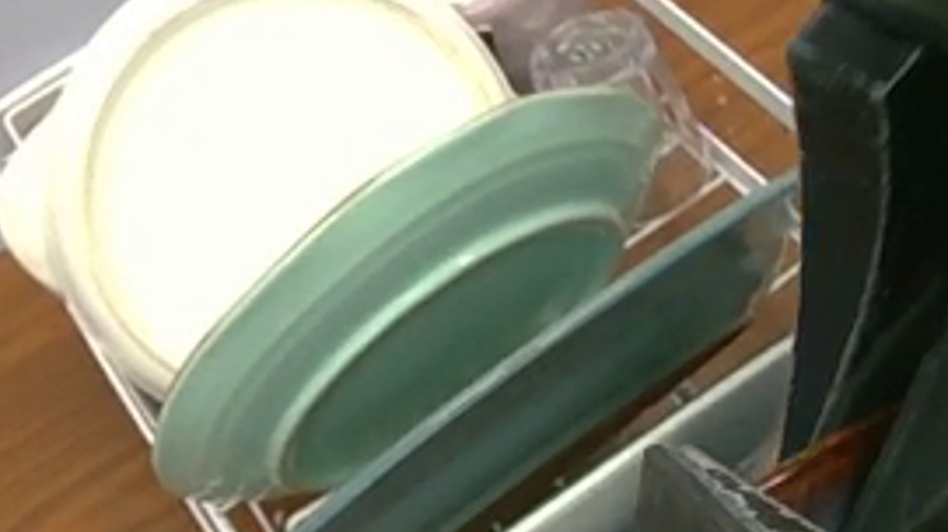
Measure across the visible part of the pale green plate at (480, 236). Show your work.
Real size ≈ 18.7 cm
Edges: (162, 481), (649, 110)
Size in pixels = √((649 - 162)² + (481 - 110)²) = 612 px
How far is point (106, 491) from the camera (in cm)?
59.6
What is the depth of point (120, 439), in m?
0.609
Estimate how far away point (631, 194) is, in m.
0.428
